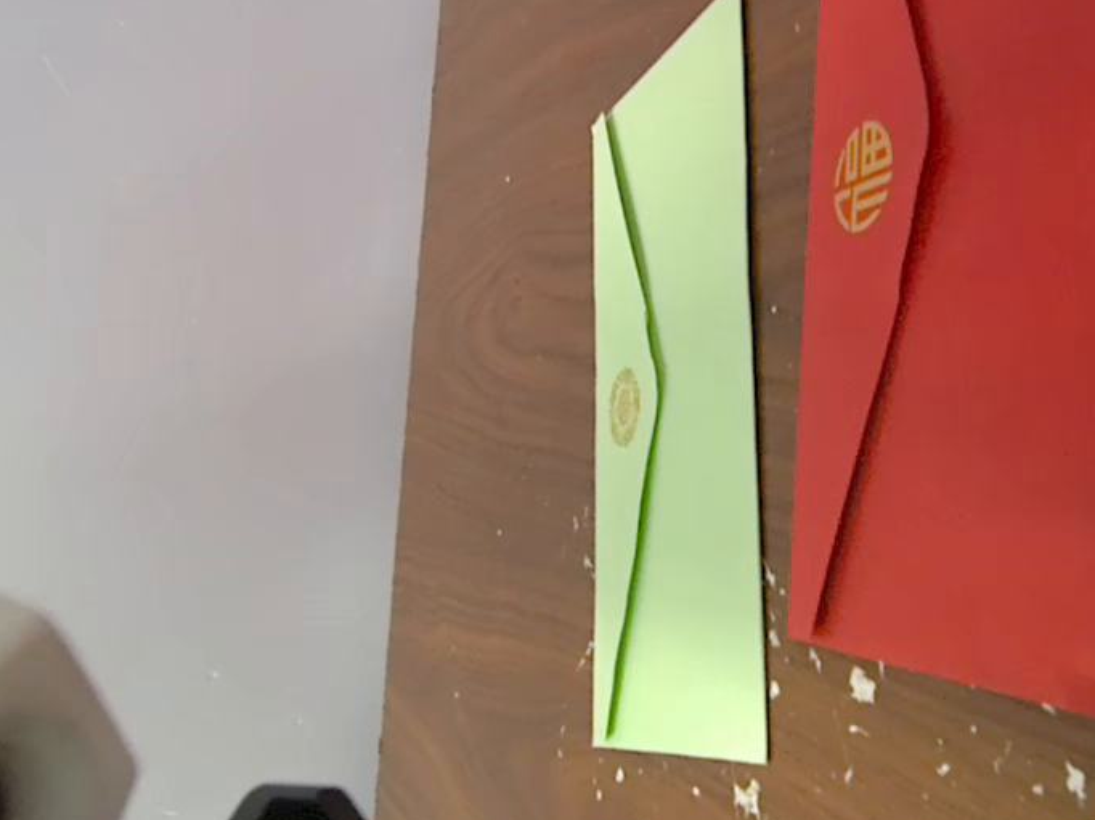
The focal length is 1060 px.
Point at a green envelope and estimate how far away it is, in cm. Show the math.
Pixel: (687, 454)
Edges: (668, 48), (681, 754)
Size in the image = √((681 − 668)² + (754 − 48)²) = 706 px
Real size ≈ 25.0 cm
Depth = focal length × real size ÷ size in the image = 1060 × 25.0 ÷ 706 = 37.5 cm
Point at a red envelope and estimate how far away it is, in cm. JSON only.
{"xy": [1009, 201], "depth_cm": 25.4}
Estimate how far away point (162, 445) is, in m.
0.670
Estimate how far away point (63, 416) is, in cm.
64.2
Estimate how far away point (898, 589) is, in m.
0.273
